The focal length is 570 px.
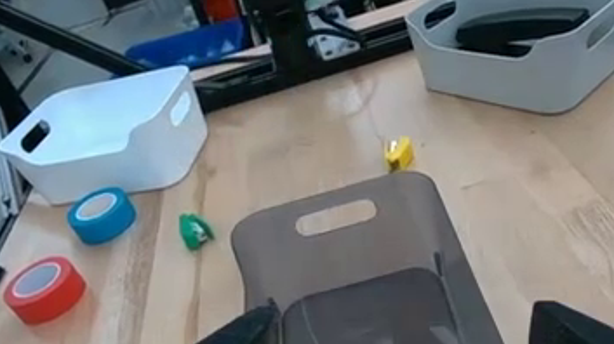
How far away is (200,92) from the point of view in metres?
0.750

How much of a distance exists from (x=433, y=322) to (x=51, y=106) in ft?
1.798

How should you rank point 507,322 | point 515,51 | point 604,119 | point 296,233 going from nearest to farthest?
point 507,322
point 296,233
point 604,119
point 515,51

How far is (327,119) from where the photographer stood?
2.127ft

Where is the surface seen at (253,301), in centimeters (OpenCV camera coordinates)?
(-3.6, 8.7, 37.5)

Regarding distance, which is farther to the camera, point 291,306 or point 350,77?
point 350,77

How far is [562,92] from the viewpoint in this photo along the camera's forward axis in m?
0.517

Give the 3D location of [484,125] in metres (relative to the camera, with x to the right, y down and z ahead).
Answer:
(0.174, -0.045, 0.546)

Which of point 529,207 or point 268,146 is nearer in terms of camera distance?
point 529,207

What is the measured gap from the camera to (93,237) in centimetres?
56.4

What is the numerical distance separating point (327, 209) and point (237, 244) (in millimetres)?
65

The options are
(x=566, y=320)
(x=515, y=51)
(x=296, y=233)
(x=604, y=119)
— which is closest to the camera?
(x=566, y=320)

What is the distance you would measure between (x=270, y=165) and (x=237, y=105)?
178 millimetres

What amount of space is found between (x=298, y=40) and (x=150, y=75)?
18.3 cm

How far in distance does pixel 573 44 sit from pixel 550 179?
12.8 cm

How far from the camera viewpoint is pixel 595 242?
15.06 inches

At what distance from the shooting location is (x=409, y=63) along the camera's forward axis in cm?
70.9

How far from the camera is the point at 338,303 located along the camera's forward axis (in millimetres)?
405

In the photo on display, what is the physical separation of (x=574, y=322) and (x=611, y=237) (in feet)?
1.119

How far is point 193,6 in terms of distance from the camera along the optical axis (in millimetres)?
2704

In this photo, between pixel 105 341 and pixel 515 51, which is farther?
pixel 515 51

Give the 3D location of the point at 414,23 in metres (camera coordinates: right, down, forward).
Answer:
(0.119, -0.161, 0.626)

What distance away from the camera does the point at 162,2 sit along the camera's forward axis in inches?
108.97
